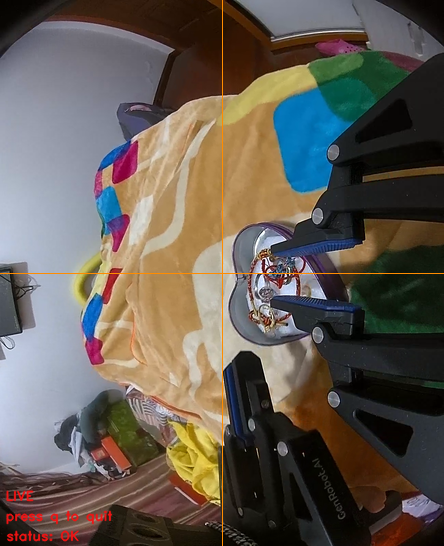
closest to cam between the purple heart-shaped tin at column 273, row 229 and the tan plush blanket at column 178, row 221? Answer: purple heart-shaped tin
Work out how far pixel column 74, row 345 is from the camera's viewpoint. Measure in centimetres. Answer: 113.9
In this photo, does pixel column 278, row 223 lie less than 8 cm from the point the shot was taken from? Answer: No
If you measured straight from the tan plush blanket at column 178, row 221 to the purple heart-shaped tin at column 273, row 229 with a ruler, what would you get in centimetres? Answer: 14.2
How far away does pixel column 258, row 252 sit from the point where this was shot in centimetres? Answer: 17.3
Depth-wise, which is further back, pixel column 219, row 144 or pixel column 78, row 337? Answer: pixel column 78, row 337
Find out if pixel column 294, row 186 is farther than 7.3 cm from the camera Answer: Yes
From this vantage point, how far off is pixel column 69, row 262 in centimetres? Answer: 104.4
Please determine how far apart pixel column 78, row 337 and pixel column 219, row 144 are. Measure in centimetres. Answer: 149.4
